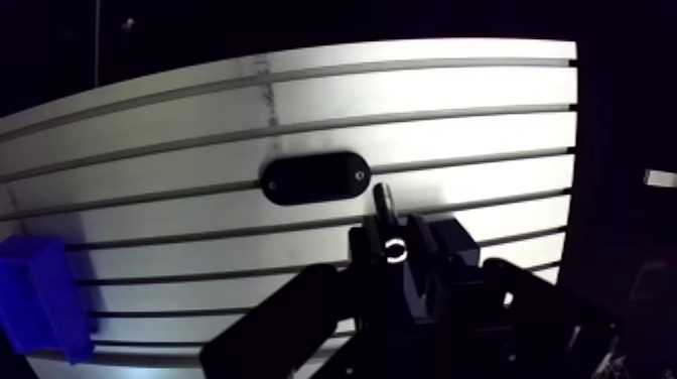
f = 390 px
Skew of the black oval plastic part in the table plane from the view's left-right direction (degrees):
5
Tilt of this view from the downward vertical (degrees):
20
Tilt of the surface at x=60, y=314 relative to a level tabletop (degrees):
86
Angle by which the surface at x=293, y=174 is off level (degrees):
6
